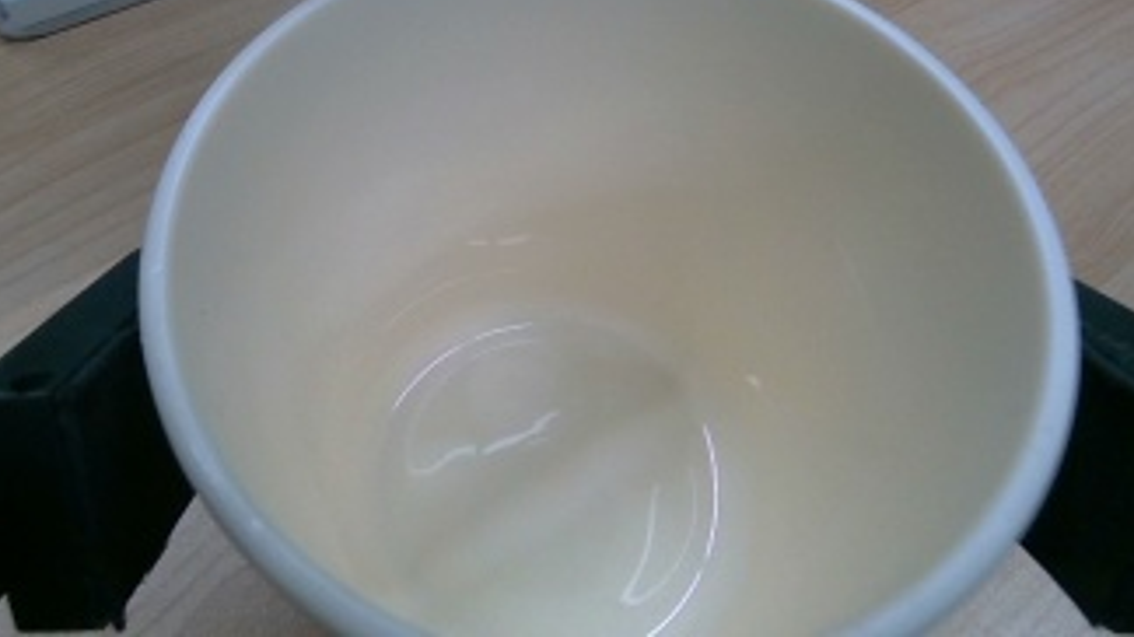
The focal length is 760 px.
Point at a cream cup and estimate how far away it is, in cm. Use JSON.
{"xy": [607, 271], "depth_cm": 12.5}
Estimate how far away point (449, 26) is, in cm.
9.3
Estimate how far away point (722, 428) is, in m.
0.12
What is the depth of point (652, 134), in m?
0.10
